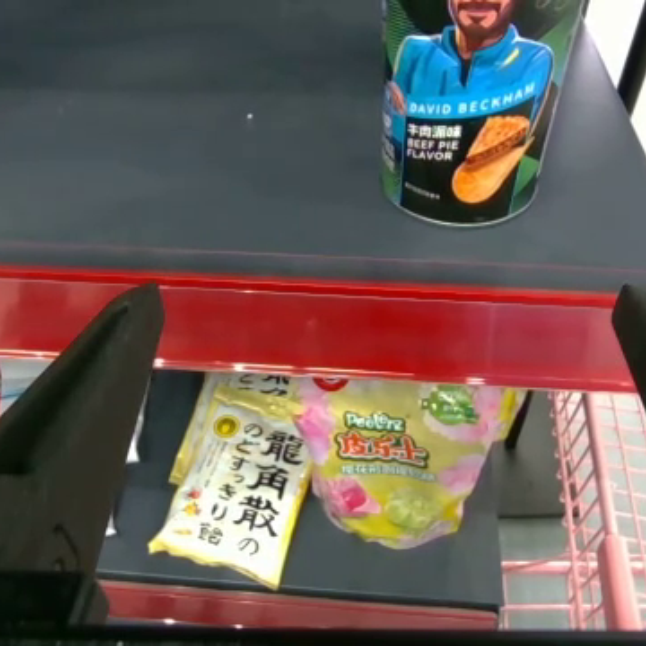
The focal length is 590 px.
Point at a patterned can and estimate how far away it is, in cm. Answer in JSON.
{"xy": [476, 51], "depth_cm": 18.5}
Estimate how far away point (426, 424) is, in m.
0.465
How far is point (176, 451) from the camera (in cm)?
63.4
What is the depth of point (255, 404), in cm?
64.1
